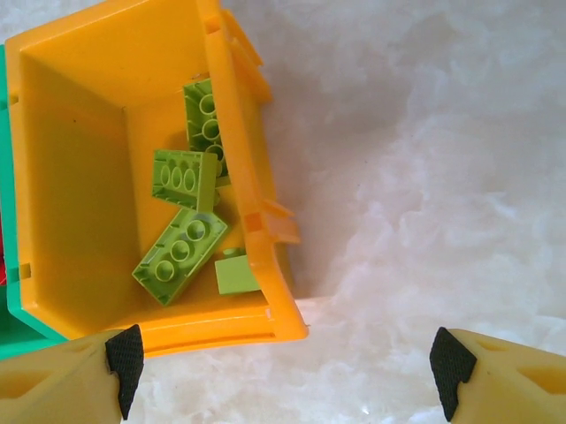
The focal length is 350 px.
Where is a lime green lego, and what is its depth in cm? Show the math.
Location: (193, 234)
Edges: (149, 290), (212, 213)
Span in pixels = √((212 - 149)² + (290 - 213)²) = 99 px
Physical span ≈ 6.2 cm
Depth = focal length · physical span / span in pixels = 350 · 6.2 / 99 = 21.9 cm
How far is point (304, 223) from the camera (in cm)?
21.0
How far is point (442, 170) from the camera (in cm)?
19.3
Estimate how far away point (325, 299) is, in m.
0.203
